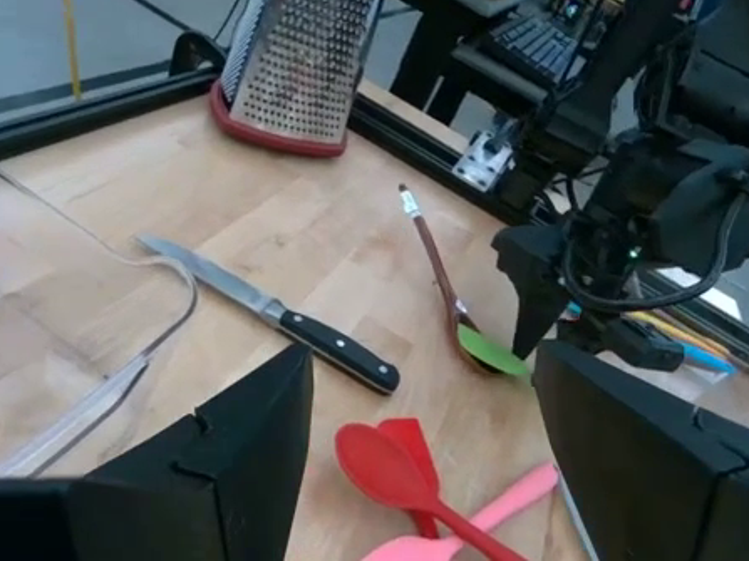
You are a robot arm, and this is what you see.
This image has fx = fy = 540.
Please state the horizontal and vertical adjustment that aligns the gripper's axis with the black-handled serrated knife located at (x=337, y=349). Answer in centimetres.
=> Go 3.4 centimetres left and 13.5 centimetres down.
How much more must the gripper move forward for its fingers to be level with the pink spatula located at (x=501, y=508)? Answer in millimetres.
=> Roughly 182 millimetres.
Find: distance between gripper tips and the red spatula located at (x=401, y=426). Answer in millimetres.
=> That's about 283 millimetres.
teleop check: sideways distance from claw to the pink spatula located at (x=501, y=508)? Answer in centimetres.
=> Approximately 7.5 centimetres right.
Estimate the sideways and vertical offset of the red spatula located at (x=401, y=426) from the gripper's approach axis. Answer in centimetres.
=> Move 1.1 centimetres right and 17.8 centimetres down.
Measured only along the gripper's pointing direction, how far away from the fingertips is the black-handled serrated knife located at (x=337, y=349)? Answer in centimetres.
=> About 25.0 centimetres.
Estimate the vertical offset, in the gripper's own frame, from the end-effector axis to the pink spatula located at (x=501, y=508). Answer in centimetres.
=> The gripper should go 21.5 centimetres down.
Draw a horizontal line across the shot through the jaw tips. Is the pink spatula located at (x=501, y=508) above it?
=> No.
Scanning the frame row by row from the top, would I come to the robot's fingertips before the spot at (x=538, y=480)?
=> Yes.
